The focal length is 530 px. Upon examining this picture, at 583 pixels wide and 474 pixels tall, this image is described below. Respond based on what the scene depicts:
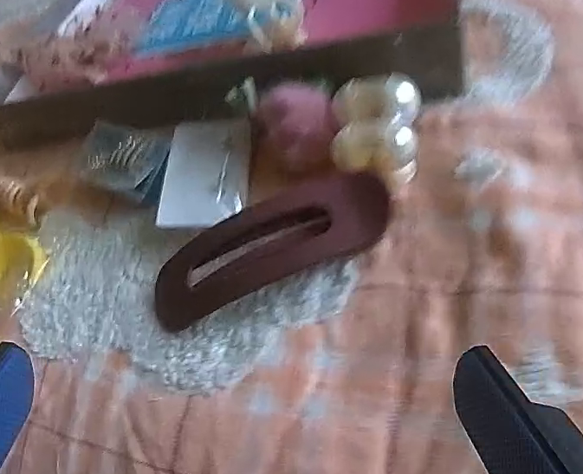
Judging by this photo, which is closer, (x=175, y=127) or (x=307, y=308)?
(x=307, y=308)

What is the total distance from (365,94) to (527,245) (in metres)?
0.091

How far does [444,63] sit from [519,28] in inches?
2.67

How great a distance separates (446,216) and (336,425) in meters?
0.091

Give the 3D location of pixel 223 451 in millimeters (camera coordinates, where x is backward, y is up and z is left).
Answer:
(-178, -77, 23)

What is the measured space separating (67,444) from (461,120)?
0.221m

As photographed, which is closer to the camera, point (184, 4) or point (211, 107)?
point (211, 107)

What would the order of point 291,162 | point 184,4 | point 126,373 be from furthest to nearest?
1. point 184,4
2. point 291,162
3. point 126,373

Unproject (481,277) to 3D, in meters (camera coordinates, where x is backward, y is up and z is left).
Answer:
(-0.187, -0.015, -0.070)

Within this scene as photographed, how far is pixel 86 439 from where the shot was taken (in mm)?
194

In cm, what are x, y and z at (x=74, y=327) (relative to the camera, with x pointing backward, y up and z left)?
(-22.7, -4.3, 9.8)

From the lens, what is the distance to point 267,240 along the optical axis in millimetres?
206

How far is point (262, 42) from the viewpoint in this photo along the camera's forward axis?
9.96 inches

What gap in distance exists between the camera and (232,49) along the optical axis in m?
0.310

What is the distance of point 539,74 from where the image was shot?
0.758 feet

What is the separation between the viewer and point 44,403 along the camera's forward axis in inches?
8.21

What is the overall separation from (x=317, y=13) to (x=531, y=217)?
0.189 metres

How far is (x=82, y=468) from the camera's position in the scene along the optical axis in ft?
0.616

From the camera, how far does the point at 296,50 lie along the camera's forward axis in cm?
23.0

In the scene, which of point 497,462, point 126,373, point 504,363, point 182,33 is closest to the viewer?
point 497,462

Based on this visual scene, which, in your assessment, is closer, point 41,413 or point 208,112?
point 41,413

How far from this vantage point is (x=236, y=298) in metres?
0.201

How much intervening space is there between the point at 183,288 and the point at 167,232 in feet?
0.141
